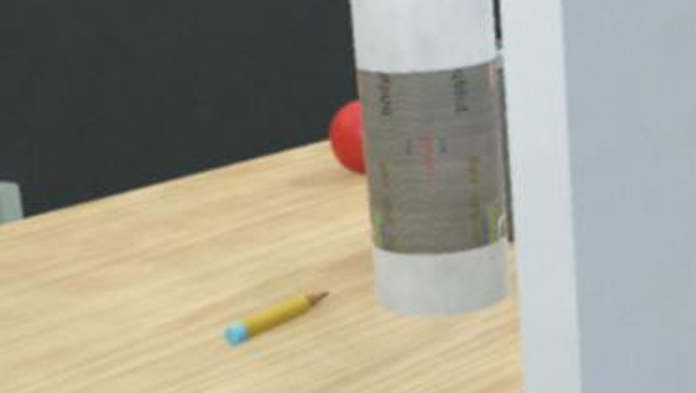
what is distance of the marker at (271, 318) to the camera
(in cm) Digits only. 91.5
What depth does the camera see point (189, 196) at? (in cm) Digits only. 130.2
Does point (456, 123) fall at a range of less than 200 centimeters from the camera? Yes
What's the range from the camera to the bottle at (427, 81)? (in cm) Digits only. 88.2
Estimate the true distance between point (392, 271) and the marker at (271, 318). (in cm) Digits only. 8.1
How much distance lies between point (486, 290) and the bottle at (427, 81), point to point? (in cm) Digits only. 14.0
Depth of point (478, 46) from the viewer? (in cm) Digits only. 89.0
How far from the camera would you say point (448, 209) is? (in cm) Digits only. 90.0
